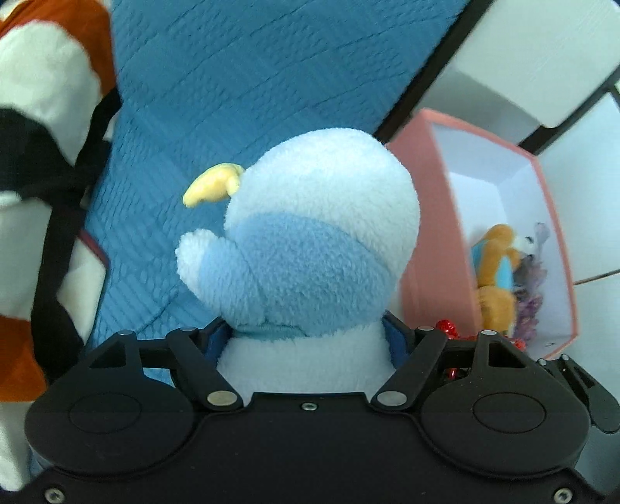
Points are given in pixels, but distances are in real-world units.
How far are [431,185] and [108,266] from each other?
1.248 feet

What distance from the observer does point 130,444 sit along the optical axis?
0.040 meters

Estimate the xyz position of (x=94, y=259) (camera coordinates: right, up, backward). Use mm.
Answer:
(-243, -3, -254)

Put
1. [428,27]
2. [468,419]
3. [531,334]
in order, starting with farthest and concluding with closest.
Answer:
[531,334] → [428,27] → [468,419]

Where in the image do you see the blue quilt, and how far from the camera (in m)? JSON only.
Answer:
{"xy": [248, 70], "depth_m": 0.255}

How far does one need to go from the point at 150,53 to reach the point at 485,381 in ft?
1.211

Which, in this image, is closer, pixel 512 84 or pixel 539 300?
pixel 512 84

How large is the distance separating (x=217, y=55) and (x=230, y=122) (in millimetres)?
96

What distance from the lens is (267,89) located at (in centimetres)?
28.2

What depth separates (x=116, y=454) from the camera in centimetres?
3.7

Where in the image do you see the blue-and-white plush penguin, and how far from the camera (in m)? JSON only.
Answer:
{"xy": [310, 248], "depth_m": 0.095}

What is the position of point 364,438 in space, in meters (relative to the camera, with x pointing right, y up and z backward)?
(0.010, -0.036, -0.049)

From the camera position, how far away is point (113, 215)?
27.5cm

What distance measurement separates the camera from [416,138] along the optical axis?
0.329m

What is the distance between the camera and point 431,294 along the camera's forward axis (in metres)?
0.300

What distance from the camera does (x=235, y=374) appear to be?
0.101 metres

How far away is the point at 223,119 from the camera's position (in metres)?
0.317

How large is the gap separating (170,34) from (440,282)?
1.262 feet

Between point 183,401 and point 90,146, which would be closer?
point 183,401
